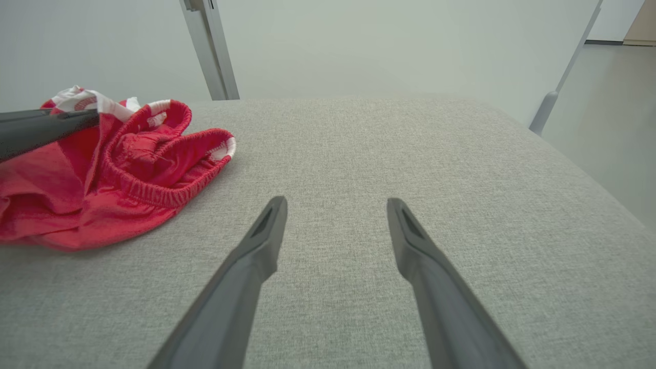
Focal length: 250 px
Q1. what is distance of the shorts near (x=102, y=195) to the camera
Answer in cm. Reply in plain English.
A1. It's 17.3cm away.

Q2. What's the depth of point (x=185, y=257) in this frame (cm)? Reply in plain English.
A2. 17.8cm from the camera.

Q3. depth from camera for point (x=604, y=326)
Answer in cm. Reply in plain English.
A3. 14.2cm.

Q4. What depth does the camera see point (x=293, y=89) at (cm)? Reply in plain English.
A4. Its depth is about 70.0cm.

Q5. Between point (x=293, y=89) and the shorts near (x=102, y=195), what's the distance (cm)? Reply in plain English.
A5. roughly 59.4cm

